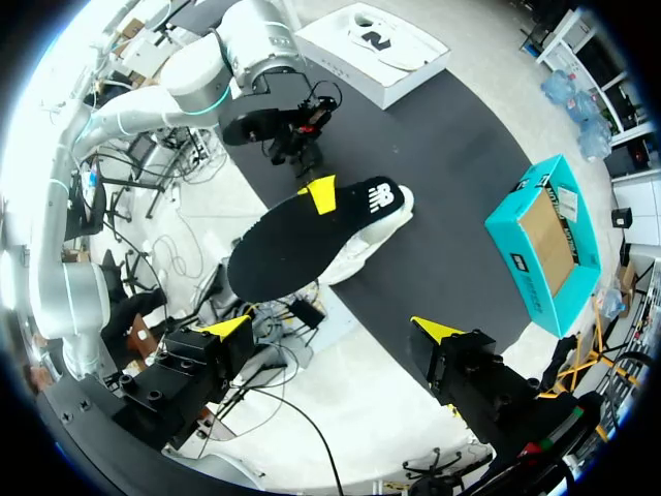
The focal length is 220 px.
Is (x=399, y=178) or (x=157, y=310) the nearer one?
(x=399, y=178)

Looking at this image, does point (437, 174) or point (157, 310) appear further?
point (157, 310)

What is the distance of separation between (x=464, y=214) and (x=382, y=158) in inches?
9.93

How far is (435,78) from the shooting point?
18.20 inches

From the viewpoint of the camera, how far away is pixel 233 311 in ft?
3.77

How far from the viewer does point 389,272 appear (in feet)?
1.71

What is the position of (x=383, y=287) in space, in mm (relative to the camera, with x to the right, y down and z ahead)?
(127, 109, 524)

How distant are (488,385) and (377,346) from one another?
1431 mm

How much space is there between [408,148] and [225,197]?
1328 mm

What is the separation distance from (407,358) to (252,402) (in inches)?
70.73

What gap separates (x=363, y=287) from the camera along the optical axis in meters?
0.53

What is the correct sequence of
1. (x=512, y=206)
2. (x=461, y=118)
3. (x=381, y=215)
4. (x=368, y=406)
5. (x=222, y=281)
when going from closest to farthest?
(x=381, y=215) < (x=512, y=206) < (x=461, y=118) < (x=222, y=281) < (x=368, y=406)

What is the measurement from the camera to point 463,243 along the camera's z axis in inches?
19.07

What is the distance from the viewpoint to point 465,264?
0.49m

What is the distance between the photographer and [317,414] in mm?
1429

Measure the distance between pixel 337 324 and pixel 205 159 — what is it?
5.021 ft

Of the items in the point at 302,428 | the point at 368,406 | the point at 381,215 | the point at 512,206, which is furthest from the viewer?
the point at 302,428

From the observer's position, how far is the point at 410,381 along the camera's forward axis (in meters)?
1.29

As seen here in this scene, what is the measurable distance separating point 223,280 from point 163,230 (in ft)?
3.58

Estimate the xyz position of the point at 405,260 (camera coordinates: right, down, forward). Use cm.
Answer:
(17.8, 4.2, 51.2)

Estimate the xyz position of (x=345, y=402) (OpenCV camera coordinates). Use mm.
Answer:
(102, 1238, 1376)

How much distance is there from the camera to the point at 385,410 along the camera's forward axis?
1.33m

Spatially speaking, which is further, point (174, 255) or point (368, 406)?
point (174, 255)
